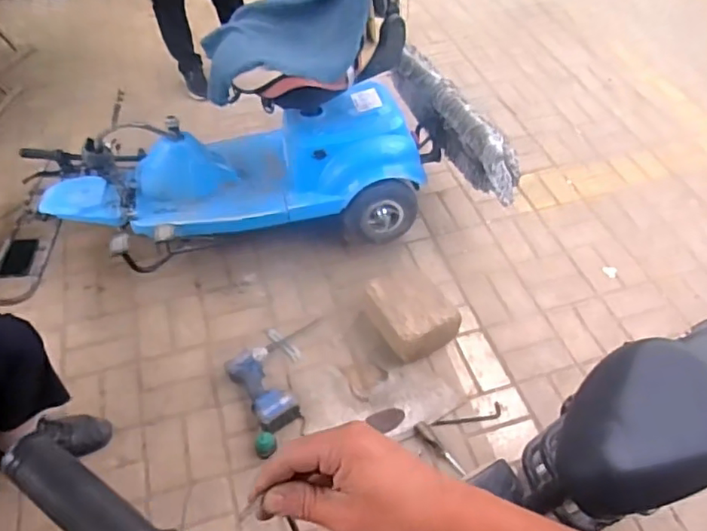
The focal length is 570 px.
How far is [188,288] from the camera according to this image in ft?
5.77

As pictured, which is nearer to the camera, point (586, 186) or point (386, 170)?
point (386, 170)

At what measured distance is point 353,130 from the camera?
5.419 ft

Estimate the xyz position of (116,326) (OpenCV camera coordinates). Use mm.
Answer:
(-701, 180, 1691)

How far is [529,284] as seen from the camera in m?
1.70

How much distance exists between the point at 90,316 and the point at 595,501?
1.46m

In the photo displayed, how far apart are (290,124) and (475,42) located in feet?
3.60

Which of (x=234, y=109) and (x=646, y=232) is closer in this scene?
(x=646, y=232)

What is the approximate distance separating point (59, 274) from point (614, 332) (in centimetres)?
166.2

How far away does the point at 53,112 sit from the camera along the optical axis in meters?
2.19

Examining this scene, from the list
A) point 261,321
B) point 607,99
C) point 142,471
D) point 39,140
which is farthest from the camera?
point 607,99

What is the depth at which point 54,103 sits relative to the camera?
221.7 centimetres

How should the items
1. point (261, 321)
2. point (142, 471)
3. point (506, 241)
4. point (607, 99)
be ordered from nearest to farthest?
point (142, 471)
point (261, 321)
point (506, 241)
point (607, 99)

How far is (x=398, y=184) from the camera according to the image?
1664 mm

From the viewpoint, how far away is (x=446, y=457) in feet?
4.57

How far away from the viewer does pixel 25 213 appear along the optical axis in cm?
171.4

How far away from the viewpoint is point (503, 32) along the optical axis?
8.239 ft

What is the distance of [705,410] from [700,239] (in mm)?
1149

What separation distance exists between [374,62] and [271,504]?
133.9cm

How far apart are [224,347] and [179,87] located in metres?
1.27

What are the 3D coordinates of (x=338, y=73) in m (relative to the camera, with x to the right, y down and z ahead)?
(-0.037, -0.485, 1.447)

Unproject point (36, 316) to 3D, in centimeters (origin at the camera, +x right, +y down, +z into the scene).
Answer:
(-92.4, 14.8, 166.7)

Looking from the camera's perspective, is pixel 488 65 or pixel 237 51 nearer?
pixel 237 51
